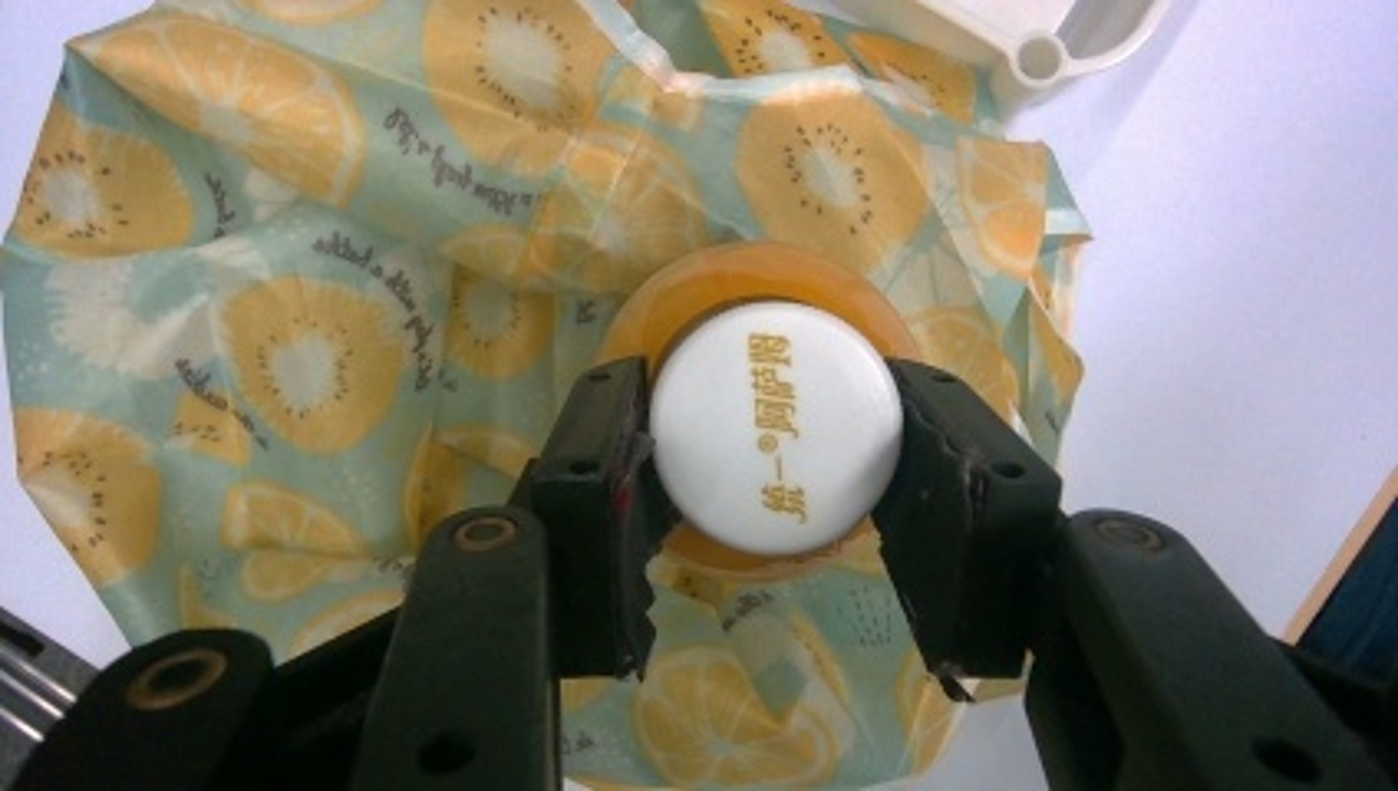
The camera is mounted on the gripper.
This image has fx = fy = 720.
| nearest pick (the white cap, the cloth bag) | The white cap |
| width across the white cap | 3.2 centimetres |
